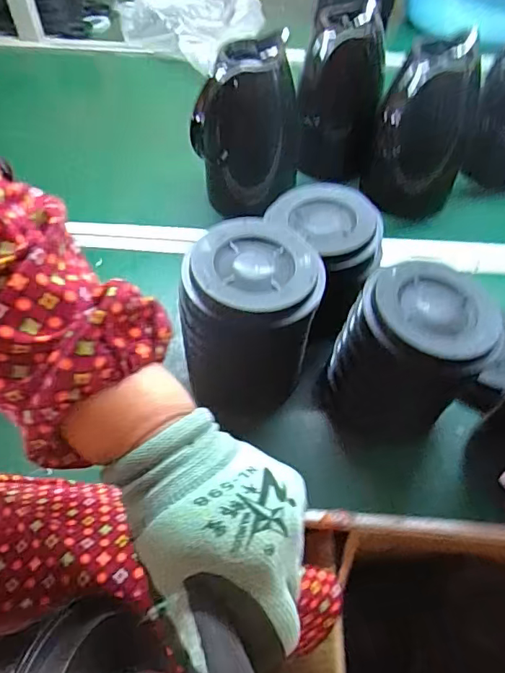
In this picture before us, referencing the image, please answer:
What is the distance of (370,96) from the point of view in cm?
70.8

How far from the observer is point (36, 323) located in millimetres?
234

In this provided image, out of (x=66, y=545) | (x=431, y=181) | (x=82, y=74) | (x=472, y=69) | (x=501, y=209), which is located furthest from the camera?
(x=82, y=74)

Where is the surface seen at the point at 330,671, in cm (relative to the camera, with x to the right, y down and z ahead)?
(6.5, 27.9, 41.3)

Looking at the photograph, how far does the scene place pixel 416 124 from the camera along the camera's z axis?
0.614 meters

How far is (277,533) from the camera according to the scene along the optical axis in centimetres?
22.2

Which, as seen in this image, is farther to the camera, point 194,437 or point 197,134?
point 197,134

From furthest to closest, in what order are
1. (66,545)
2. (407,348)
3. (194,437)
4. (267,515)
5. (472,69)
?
(472,69)
(407,348)
(66,545)
(194,437)
(267,515)

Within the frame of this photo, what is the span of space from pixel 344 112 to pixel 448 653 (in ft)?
2.252

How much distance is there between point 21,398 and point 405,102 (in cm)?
54.8

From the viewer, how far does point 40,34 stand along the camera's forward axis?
1.049 meters

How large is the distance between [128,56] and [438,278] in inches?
33.41

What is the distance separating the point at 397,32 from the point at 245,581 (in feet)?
3.962

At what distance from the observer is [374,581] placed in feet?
1.810

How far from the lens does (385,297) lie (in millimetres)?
431

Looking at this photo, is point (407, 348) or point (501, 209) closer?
point (407, 348)

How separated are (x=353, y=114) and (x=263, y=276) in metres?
0.430

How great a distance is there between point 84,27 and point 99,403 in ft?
3.529

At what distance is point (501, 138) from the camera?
2.338 feet

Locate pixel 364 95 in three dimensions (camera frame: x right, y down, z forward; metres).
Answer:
(0.159, -0.342, 0.703)

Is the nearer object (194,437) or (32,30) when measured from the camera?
(194,437)

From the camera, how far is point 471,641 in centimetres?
50.3

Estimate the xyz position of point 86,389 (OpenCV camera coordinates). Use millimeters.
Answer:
(-78, 25, 234)
